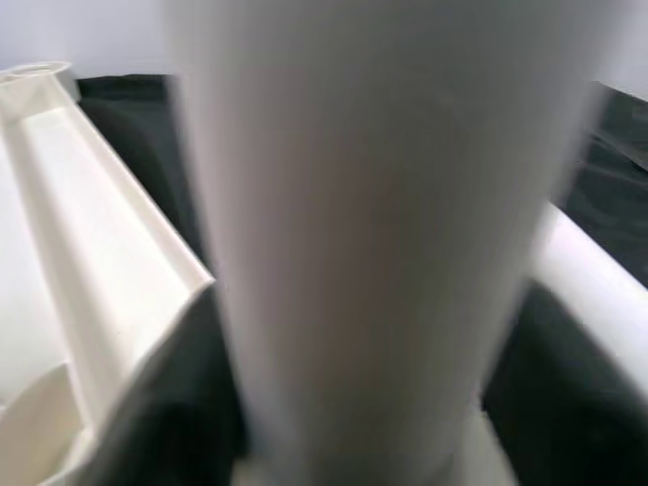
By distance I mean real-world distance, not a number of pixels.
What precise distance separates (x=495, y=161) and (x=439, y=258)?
15 millimetres

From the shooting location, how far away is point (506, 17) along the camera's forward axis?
0.044 metres

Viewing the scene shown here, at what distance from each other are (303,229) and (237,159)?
0.012m

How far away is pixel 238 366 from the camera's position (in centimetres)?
6.2

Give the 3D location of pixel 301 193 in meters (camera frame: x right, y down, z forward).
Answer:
(-0.003, -0.005, 0.052)

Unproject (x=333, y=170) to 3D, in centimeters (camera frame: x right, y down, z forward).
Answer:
(0.1, -0.8, 5.0)

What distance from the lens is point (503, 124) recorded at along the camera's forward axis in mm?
51

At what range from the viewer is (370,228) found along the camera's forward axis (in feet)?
0.176

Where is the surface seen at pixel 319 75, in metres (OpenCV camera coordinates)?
(0.000, -0.018, 0.045)

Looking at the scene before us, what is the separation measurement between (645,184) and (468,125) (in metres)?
0.280

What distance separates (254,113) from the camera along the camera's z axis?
0.161ft

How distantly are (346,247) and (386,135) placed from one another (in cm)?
1.6

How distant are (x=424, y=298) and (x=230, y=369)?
0.031 metres

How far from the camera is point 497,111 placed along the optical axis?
49 mm

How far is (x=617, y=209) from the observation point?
0.231m

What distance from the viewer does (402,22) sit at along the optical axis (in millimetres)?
44

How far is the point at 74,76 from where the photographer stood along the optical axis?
17.33 inches
